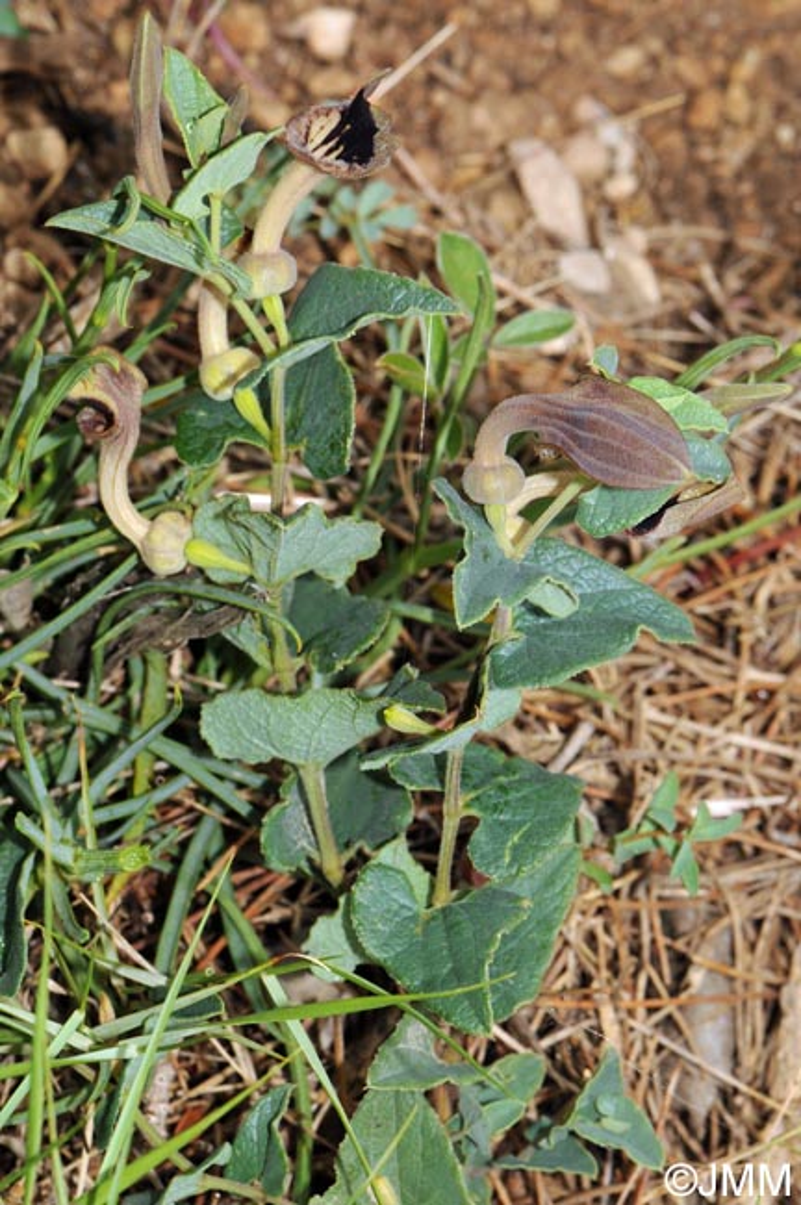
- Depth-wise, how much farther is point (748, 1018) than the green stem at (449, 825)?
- 41mm.
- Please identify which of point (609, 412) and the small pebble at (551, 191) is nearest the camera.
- Point (609, 412).
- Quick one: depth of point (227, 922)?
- 280mm.
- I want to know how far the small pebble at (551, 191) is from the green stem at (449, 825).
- 184mm.
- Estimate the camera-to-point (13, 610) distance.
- 287mm.
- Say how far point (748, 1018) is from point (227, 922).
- 78mm.
